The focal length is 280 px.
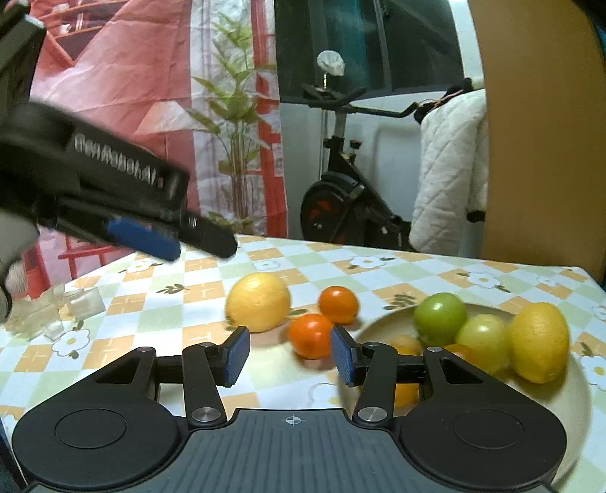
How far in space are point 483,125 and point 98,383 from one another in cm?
86.9

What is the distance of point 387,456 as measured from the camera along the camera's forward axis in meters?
0.045

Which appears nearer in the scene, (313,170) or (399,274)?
(399,274)

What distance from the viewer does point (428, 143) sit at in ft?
2.439

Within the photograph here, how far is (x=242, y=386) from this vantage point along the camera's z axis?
203 mm

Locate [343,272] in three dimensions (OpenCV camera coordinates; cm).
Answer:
(7.2, 1.0, 39.6)

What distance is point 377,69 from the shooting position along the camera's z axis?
131.8 cm

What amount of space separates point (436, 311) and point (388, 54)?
1.647m

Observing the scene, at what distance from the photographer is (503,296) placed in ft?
0.934

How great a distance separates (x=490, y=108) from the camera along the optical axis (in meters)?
0.417

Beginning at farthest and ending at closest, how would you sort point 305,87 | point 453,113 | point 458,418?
point 305,87 > point 453,113 > point 458,418

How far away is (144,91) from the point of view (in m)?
0.771

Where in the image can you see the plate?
(575, 409)

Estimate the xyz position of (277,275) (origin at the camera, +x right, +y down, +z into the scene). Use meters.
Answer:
(-0.021, 0.013, 0.401)

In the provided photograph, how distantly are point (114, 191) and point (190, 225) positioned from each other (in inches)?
1.95

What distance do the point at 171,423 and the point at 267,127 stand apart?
121.2cm

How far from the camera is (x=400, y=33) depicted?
1089mm

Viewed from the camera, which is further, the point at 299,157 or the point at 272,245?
the point at 299,157
